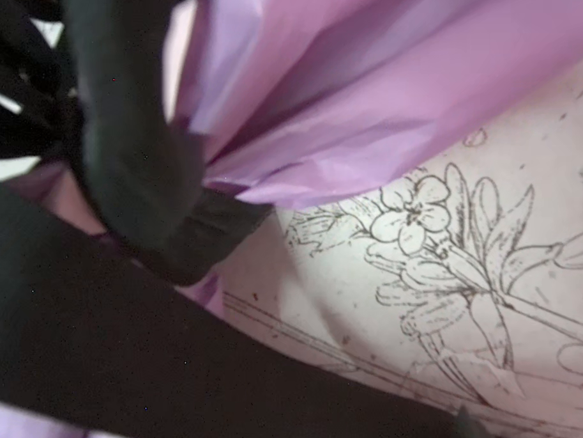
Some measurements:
Q: Point column 500, row 224 and point column 481, row 155: distance? Report lengths in mm. Answer in JSON.
A: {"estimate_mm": 19}
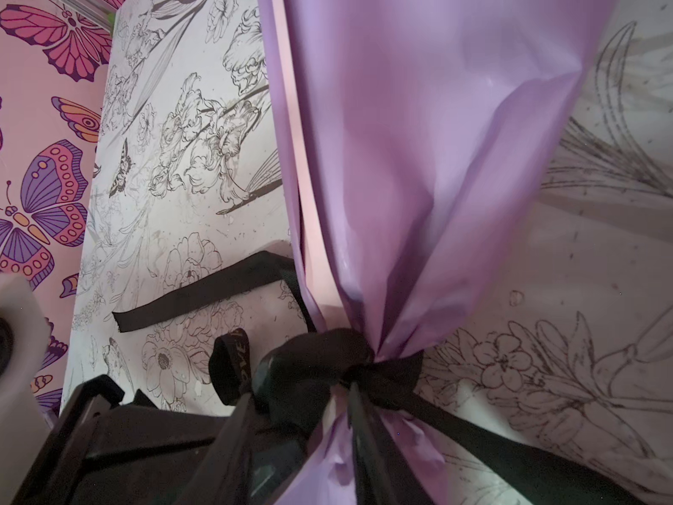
Q: Point column 558, row 400 and point column 502, row 299: distance? Report lengths in mm. Answer in JSON.
A: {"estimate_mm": 40}
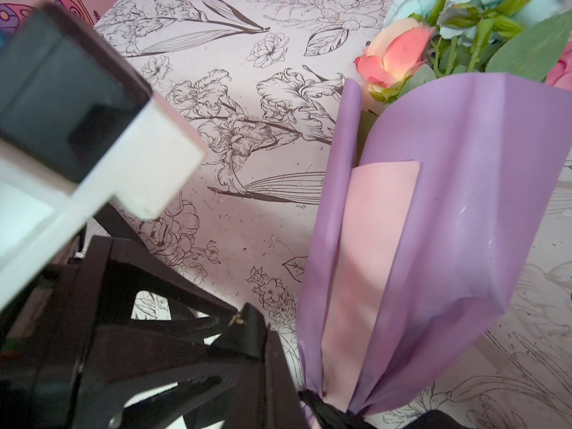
Q: Point column 122, row 294 and point column 116, row 341: distance? Report lengths in mm. Answer in JSON.
A: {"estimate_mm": 39}
